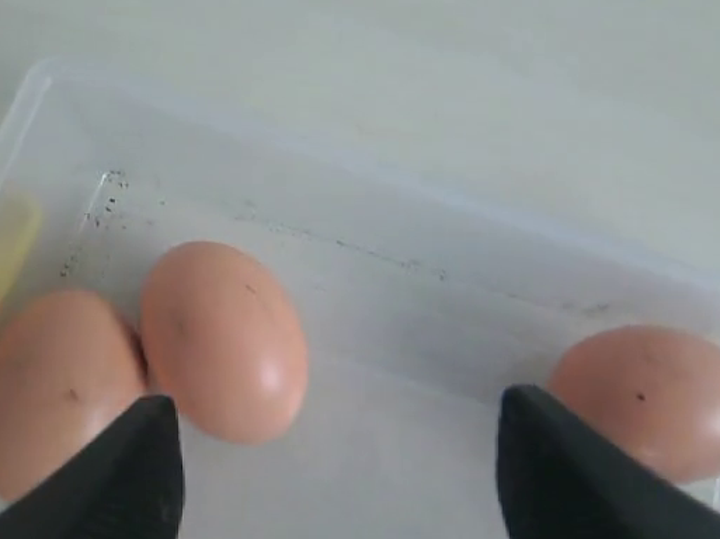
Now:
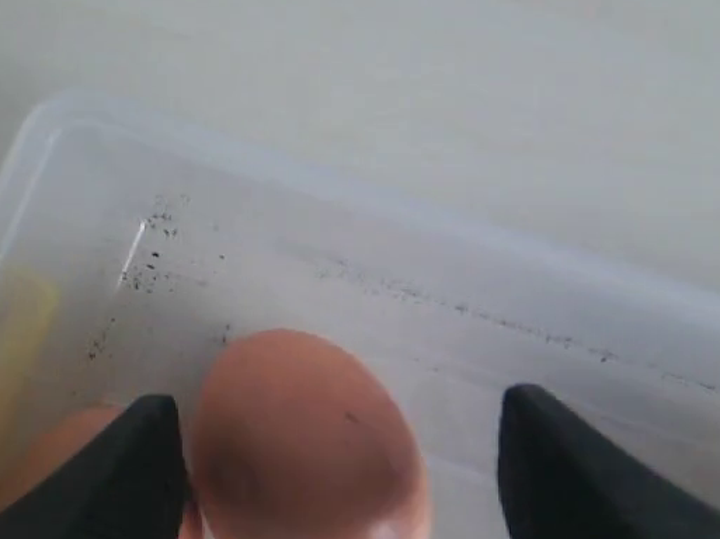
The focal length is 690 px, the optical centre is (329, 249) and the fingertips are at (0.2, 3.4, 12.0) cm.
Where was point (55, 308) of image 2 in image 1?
[39, 229]
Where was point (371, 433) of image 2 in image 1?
[265, 301]
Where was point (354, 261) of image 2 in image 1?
[262, 207]
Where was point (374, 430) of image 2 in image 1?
[267, 300]
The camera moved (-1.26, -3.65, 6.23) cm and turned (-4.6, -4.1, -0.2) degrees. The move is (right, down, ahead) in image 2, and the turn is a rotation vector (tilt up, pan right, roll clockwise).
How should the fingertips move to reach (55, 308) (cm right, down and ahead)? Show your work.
Match in image 1: (39, 229)
Lens distortion: small
With the camera's turn undone = (39, 229) rotated by (4.6, 4.1, 0.2) degrees = (94, 174)
Disparity in y = 174 - 308 = -134 px
Pixels from centre = 174 - 249 = -75 px
Depth = (focal length · move down - pixels from centre · move ahead) / disparity = (690 · (-3.65) - (-75) · 6.23) / (-134) = (-2518.5 - (-467.25)) / (-134) = -2051.25 / (-134) = 15.3 cm
Right of the camera = (x - centre x) · depth / focal length = (55 - 329) · 15.3 / 690 = -6.1 cm
Down from the camera = (y - centre y) · depth / focal length = (308 - 249) · 15.3 / 690 = 1.3 cm
From the fingertips = (right, down, depth) - fingertips = (-6.1, 1.3, 15.3) - (0.2, 3.4, 12.0) = (-6.3, -2.1, 3.3) cm
Between the fingers? no
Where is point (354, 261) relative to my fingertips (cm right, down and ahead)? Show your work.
Match in image 1: (262, 207)
Lens distortion: small
With the camera's turn undone = (262, 207) rotated by (4.6, 4.1, 0.2) degrees = (312, 151)
Disparity in y = 151 - 261 = -110 px
Pixels from centre = 151 - 249 = -98 px
Depth = (focal length · move down - pixels from centre · move ahead) / disparity = (690 · (-3.65) - (-98) · 6.23) / (-110) = (-2518.5 - (-610.54)) / (-110) = -1907.96 / (-110) = 17.3 cm
Right of the camera = (x - centre x) · depth / focal length = (354 - 329) · 17.3 / 690 = 0.6 cm
Down from the camera = (y - centre y) · depth / focal length = (261 - 249) · 17.3 / 690 = 0.3 cm
From the fingertips = (right, down, depth) - fingertips = (0.6, 0.3, 17.3) - (0.2, 3.4, 12.0) = (0.4, -3.1, 5.3) cm
Between the fingers? no
